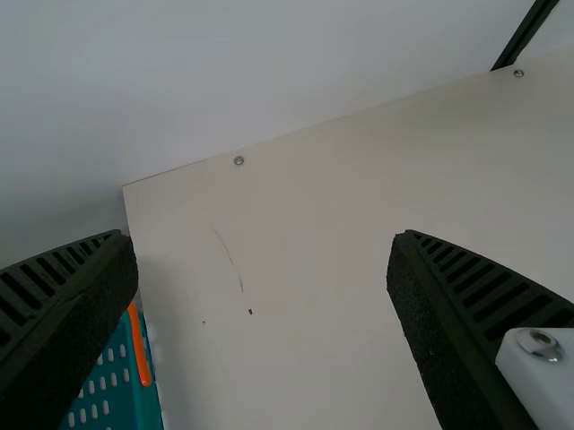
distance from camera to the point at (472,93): 51 cm
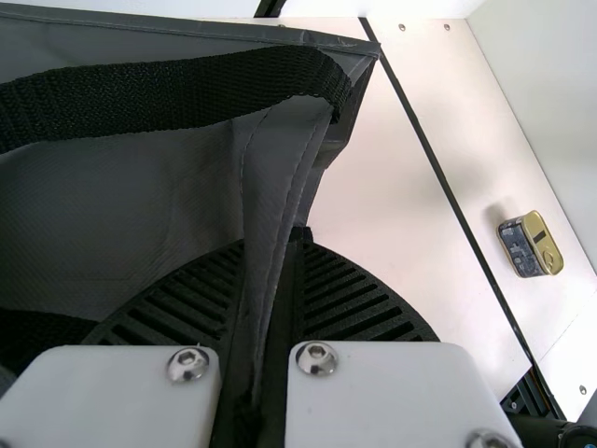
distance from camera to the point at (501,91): 73 cm
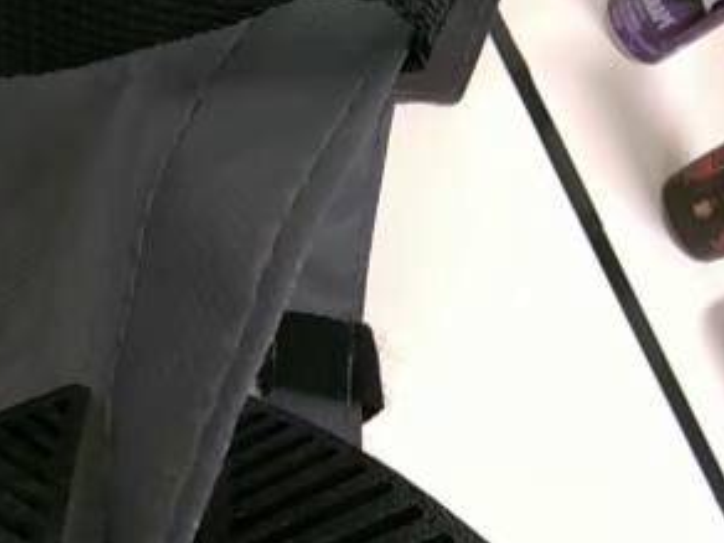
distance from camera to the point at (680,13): 63 cm
